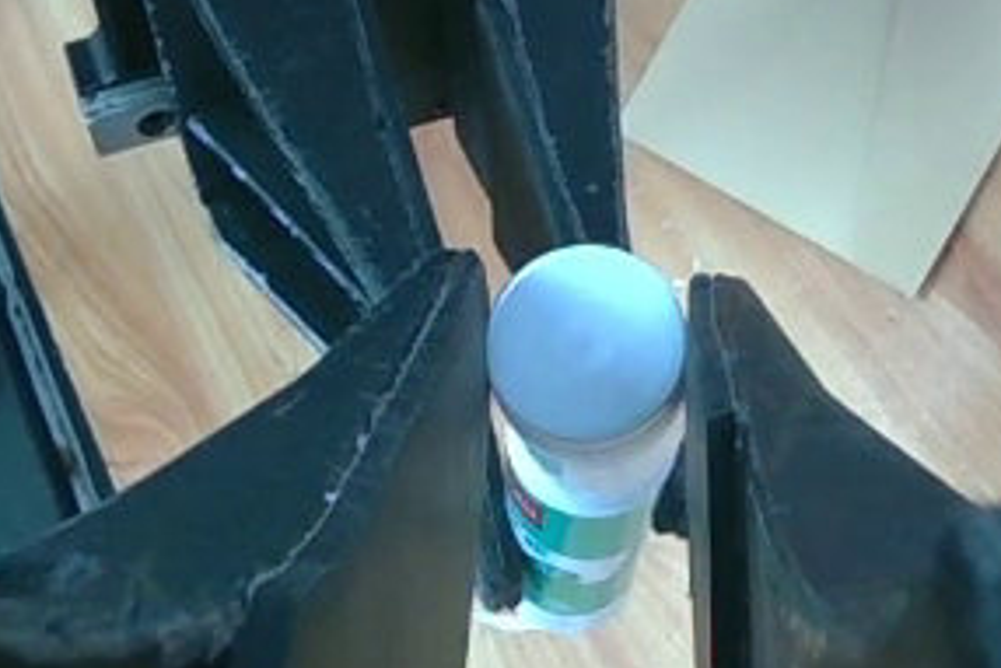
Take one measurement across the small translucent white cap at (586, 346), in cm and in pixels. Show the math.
Physical size ≈ 1.9 cm
Edges: (586, 246), (586, 445)
Size in pixels = 445 − 246 = 199 px
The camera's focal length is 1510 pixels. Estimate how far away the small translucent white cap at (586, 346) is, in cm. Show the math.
Depth = focal length × physical size ÷ size in pixels = 1510 × 1.9 ÷ 199 = 14.4 cm
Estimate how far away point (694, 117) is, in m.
0.439
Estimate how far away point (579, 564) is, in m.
0.182
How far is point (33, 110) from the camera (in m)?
0.588
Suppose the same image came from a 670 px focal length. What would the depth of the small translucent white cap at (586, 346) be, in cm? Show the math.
Depth = focal length × physical size ÷ size in pixels = 670 × 1.9 ÷ 199 = 6.4 cm
